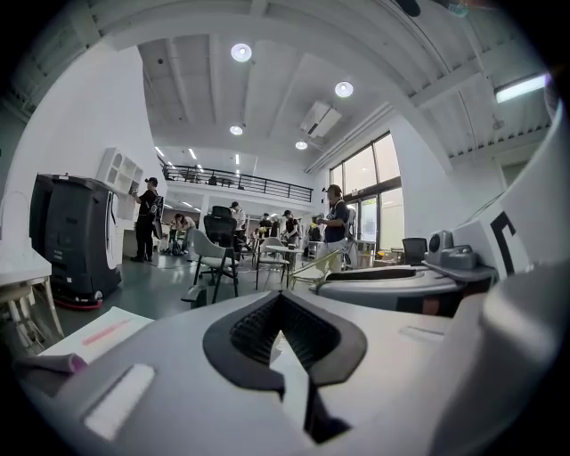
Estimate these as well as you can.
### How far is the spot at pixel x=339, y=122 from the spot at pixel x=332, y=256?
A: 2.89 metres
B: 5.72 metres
B

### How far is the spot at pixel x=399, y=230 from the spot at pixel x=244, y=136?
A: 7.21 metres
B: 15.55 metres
A

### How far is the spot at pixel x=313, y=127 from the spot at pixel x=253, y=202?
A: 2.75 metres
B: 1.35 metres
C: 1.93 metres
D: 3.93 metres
D

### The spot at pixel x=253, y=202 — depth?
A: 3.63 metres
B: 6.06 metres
B

